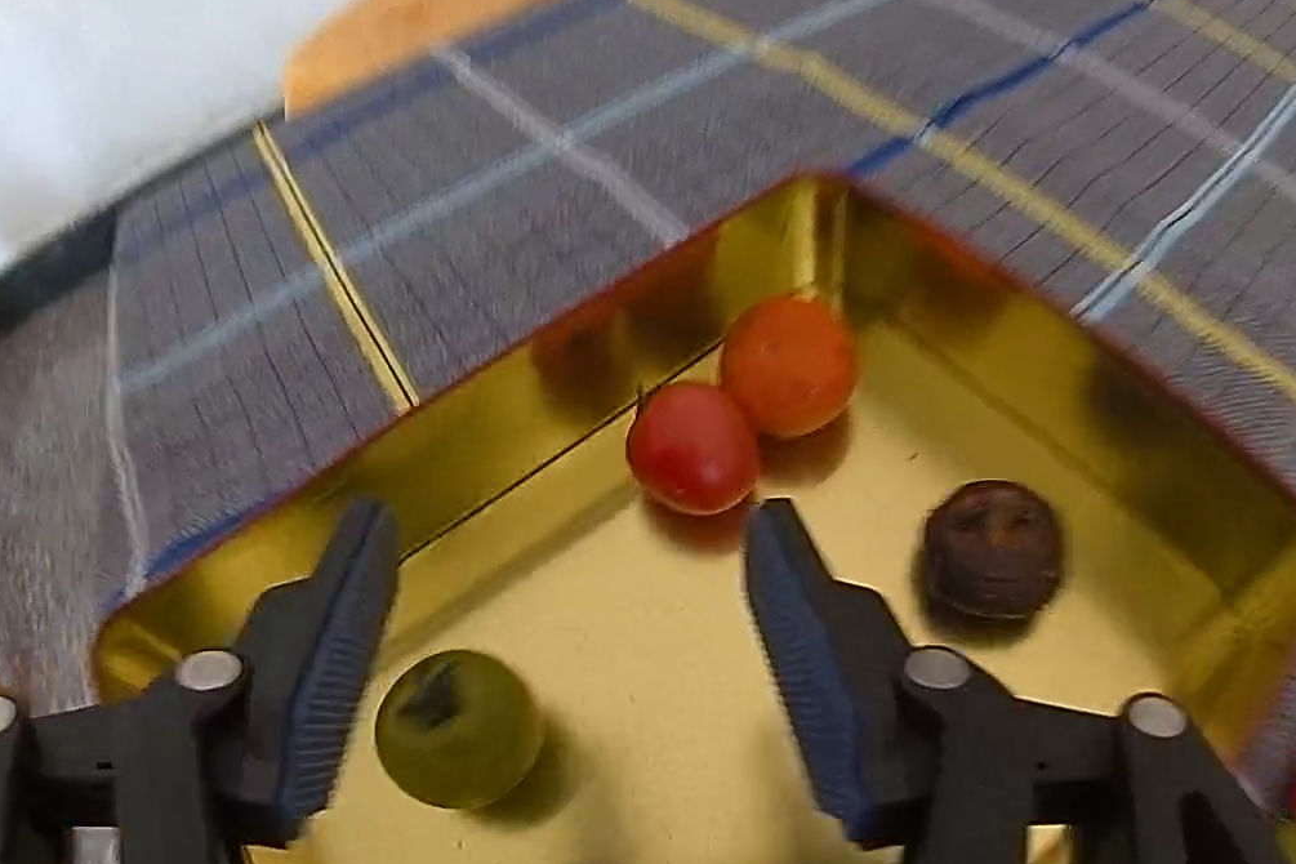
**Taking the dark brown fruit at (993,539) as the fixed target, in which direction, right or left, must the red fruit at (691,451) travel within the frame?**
Right.

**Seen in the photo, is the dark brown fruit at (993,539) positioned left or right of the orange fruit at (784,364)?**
Right.

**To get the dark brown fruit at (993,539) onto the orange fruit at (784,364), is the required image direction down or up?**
Up.

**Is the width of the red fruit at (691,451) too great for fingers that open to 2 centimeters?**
Yes.

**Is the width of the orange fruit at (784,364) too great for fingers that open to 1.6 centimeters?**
Yes.

